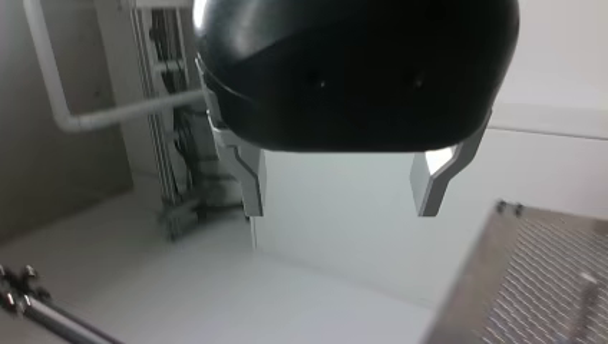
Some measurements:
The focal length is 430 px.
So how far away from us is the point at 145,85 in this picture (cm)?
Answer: About 180.3 cm from the camera.
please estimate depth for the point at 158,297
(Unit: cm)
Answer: It's roughly 166.7 cm from the lens.
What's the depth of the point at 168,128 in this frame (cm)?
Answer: It's roughly 194.8 cm from the lens.
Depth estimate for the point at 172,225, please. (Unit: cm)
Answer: The depth is 202.6 cm.
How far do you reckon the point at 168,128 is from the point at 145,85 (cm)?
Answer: Roughly 22.0 cm.
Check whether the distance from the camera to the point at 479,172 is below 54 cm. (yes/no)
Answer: No
